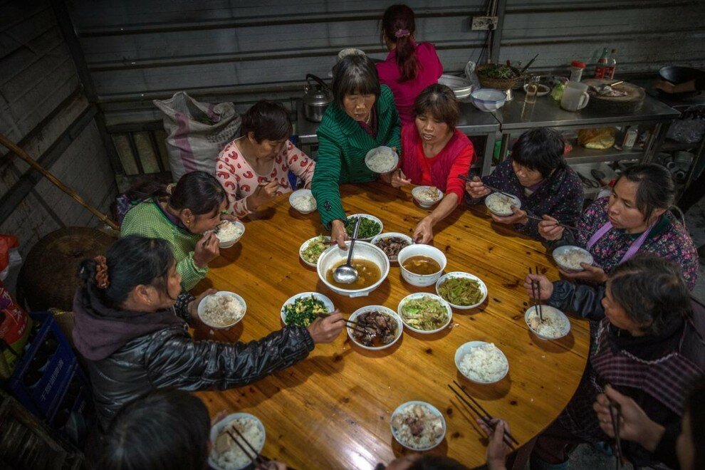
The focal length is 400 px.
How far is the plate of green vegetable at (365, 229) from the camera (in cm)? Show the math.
Opposite edges: (345, 228), (383, 228)
True span ~ 30.3 cm
Span in pixels = 383 - 345 = 38 px
Depth = focal length * true span / span in pixels = 400 * 30.3 / 38 = 318.9 cm
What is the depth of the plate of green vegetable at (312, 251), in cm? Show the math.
Opposite edges: (325, 235), (306, 265)
True span ~ 26.9 cm
Span in pixels = sqrt((325 - 306)**2 + (265 - 235)**2) = 36 px
Depth = focal length * true span / span in pixels = 400 * 26.9 / 36 = 298.9 cm
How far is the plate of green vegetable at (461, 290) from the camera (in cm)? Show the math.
Opposite edges: (435, 291), (488, 291)
True span ~ 34.8 cm
Span in pixels = 488 - 435 = 53 px
Depth = focal length * true span / span in pixels = 400 * 34.8 / 53 = 262.6 cm
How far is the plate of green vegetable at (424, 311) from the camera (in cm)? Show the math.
Opposite edges: (397, 312), (452, 312)
True span ~ 34.5 cm
Span in pixels = 452 - 397 = 55 px
Depth = focal length * true span / span in pixels = 400 * 34.5 / 55 = 250.9 cm
